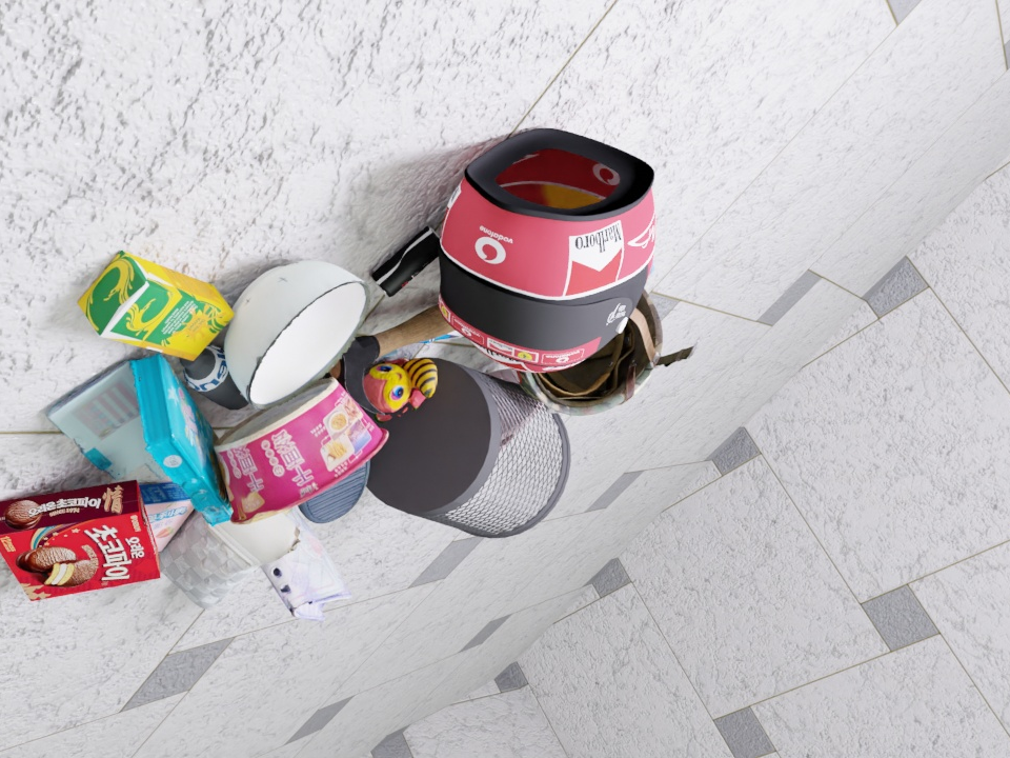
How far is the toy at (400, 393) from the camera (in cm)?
113.5
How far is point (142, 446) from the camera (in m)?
0.884
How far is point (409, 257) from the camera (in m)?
0.982
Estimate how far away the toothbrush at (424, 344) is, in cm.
118.0
